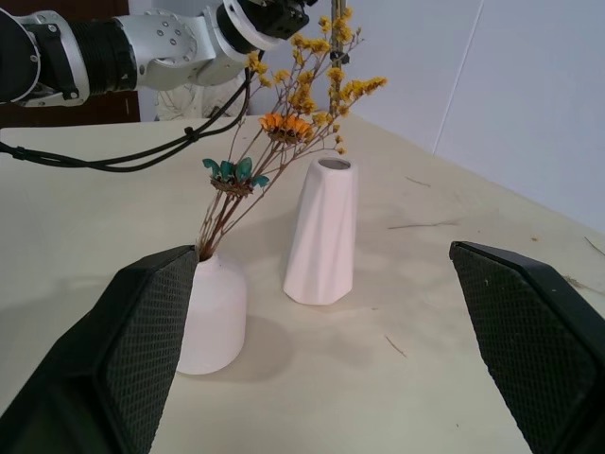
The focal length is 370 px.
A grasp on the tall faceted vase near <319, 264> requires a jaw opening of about 0.058 m.
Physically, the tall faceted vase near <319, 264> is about 0.147 m in length.
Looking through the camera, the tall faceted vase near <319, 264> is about 0.356 m away.
